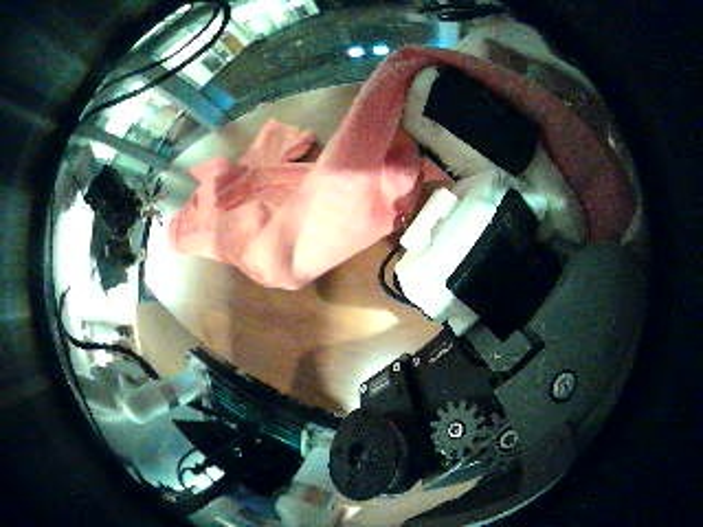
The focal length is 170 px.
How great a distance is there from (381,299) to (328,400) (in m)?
0.178

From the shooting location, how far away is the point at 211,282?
0.281 metres

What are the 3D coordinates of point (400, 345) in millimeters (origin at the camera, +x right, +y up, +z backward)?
(70, -109, -187)

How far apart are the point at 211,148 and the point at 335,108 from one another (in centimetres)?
40.5

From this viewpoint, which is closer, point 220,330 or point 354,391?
point 354,391

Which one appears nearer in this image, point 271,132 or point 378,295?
point 378,295

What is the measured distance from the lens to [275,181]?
241mm

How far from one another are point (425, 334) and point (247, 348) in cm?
28.7

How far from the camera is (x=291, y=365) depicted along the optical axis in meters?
0.221

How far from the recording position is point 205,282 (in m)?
0.288

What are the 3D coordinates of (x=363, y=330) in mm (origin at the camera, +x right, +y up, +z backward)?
(24, -91, -201)

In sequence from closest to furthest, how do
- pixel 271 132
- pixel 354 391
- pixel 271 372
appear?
1. pixel 354 391
2. pixel 271 372
3. pixel 271 132

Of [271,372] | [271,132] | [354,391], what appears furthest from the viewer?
[271,132]

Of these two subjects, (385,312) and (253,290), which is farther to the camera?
(253,290)

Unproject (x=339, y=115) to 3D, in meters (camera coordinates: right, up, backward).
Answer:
(-0.011, 0.269, -0.246)

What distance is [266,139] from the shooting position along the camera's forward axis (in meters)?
0.278

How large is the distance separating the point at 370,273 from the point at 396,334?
85 millimetres

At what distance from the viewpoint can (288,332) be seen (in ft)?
0.745

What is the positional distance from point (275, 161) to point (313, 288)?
236mm

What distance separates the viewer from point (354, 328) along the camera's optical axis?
20.5 centimetres

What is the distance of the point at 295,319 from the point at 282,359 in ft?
0.243

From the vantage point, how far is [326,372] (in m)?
0.207

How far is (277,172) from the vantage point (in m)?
0.238
